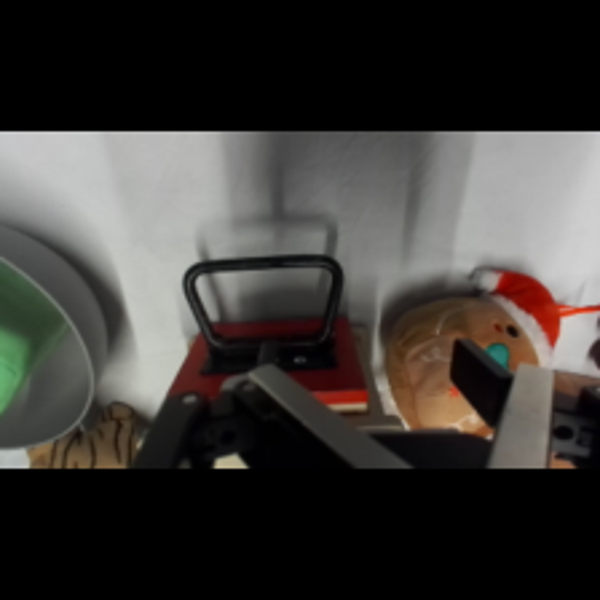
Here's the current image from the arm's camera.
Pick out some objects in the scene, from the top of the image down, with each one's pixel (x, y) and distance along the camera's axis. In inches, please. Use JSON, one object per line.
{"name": "red santa hat", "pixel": [520, 295], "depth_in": 9.4}
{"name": "brown gingerbread plush toy", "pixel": [515, 320], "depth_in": 9.0}
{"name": "green cup", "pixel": [30, 325], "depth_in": 8.6}
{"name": "red book", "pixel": [344, 389], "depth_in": 7.4}
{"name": "gray bowl", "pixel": [60, 392], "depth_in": 11.0}
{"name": "tiger plush toy", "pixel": [113, 443], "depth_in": 10.7}

